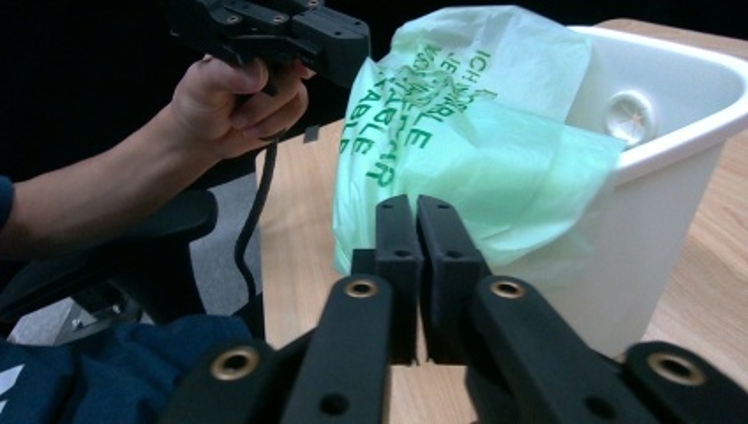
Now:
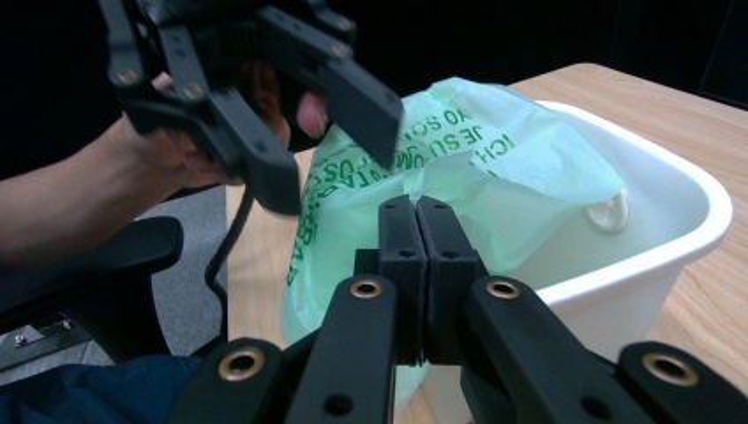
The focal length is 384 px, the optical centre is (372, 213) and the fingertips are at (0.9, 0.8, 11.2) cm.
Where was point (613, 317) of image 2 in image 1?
[631, 212]
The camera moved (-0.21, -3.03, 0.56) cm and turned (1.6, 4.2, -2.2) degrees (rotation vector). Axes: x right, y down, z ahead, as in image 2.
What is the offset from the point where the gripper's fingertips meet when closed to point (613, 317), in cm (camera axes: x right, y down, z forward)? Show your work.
Match in image 1: (631, 212)
Lens distortion: small
Without the rotation = (631, 212) rotated by (-1.6, -4.2, 2.2) degrees = (592, 232)
Parallax in y = 232 − 317 = -85 px
Pixels from centre = 232 − 213 = 19 px
Depth = (focal length × move down − pixels from centre × move ahead) ÷ parallax = (384 × (-3.03) − 19 × 0.56) ÷ (-85) = (-1163.52 − 10.64) ÷ (-85) = -1174.16 ÷ (-85) = 13.8 cm
Right of the camera = (x − centre x) × depth ÷ focal length = (613 − 372) × 13.8 ÷ 384 = 8.7 cm
Down from the camera = (y − centre y) × depth ÷ focal length = (317 − 213) × 13.8 ÷ 384 = 3.7 cm
From the fingertips = (right, down, depth) − fingertips = (8.7, 3.7, 13.8) − (0.9, 0.8, 11.2) = (7.8, 2.9, 2.6) cm
Between the fingers? no
